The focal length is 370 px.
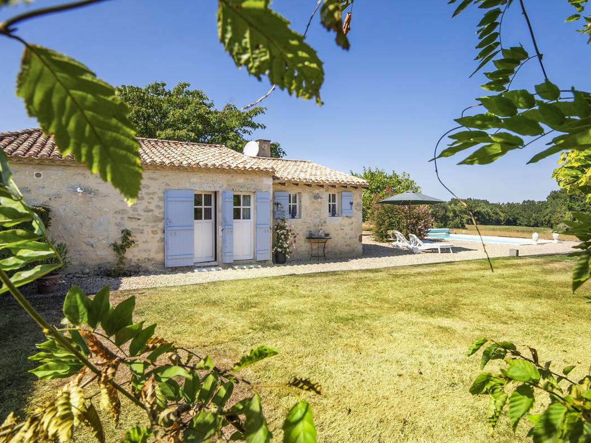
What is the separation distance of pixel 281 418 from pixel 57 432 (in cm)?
295

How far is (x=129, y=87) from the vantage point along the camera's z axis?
76.3 ft

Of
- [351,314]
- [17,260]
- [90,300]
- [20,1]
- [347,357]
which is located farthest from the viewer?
[351,314]

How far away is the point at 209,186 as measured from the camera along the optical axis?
1107 cm

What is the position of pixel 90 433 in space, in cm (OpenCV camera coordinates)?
(-160, 166, 298)

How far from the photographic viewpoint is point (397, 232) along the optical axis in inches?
626

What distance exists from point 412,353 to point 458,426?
4.82ft

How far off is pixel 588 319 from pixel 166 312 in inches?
265

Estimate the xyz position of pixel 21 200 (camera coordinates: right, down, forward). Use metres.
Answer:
(-0.41, -0.03, 0.57)

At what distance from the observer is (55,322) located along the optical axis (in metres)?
5.63

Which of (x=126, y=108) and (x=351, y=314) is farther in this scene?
(x=351, y=314)

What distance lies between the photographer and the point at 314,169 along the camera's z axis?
15115 mm

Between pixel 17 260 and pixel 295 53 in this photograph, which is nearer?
pixel 295 53

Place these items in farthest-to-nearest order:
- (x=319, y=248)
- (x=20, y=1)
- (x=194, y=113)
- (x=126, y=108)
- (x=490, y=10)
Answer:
(x=194, y=113)
(x=319, y=248)
(x=490, y=10)
(x=126, y=108)
(x=20, y=1)

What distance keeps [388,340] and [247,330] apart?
196 cm

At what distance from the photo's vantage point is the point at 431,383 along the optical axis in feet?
12.0

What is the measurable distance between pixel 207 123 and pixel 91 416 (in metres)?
25.7

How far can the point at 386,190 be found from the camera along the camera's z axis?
739 inches

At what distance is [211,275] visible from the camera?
9.92 meters

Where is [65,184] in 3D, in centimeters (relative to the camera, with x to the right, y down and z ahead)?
(-562, -90, 934)

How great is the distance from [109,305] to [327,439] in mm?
2612

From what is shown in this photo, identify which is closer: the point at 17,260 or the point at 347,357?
the point at 17,260

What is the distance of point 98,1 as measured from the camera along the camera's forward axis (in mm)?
222
